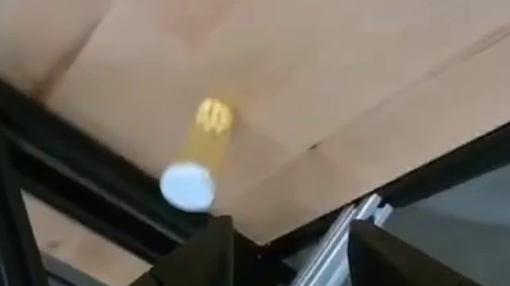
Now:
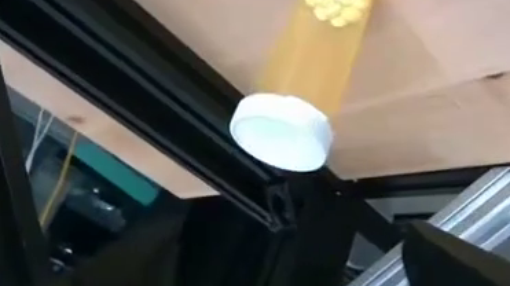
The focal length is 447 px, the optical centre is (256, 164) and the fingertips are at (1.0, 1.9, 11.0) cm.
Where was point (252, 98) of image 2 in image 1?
[171, 172]
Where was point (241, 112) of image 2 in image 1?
[165, 181]
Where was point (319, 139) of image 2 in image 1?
[210, 188]
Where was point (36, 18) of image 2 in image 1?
[38, 164]
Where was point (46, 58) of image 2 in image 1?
[45, 195]
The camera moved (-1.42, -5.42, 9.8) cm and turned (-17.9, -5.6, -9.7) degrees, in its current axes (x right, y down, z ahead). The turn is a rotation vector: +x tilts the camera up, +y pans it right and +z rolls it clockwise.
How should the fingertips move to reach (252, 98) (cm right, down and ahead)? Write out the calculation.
Match in image 1: (171, 172)
Lens distortion: small
Corrected for the turn = (171, 172) rotated by (17.9, 5.6, 9.7) degrees = (225, 18)
Shift in y = 18 - 98 = -80 px
Pixels from centre = 18 - 164 = -146 px
Depth = (focal length * move down - pixels from centre * move ahead) / shift = (447 * (-5.42) - (-146) * 9.8) / (-80) = (-2422.74 - (-1430.8)) / (-80) = -991.94 / (-80) = 12.4 cm
Right of the camera = (x - centre x) * depth / focal length = (252 - 256) * 12.4 / 447 = -0.1 cm
Down from the camera = (y - centre y) * depth / focal length = (98 - 164) * 12.4 / 447 = -1.8 cm
Offset = (right, down, depth) - fingertips = (-0.1, -1.8, 12.4) - (1.0, 1.9, 11.0) = (-1.1, -3.7, 1.4) cm
Is that point where the fingertips would close? no
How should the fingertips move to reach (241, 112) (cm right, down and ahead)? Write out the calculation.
Match in image 1: (165, 181)
Lens distortion: small
Corrected for the turn = (165, 181) rotated by (17.9, 5.6, 9.7) degrees = (218, 27)
Shift in y = 27 - 112 = -85 px
Pixels from centre = 27 - 164 = -137 px
Depth = (focal length * move down - pixels from centre * move ahead) / shift = (447 * (-5.42) - (-137) * 9.8) / (-85) = (-2422.74 - (-1342.6)) / (-85) = -1080.14 / (-85) = 12.7 cm
Right of the camera = (x - centre x) * depth / focal length = (241 - 256) * 12.7 / 447 = -0.4 cm
Down from the camera = (y - centre y) * depth / focal length = (112 - 164) * 12.7 / 447 = -1.5 cm
Offset = (right, down, depth) - fingertips = (-0.4, -1.5, 12.7) - (1.0, 1.9, 11.0) = (-1.4, -3.4, 1.7) cm
Is that point where the fingertips would close? no
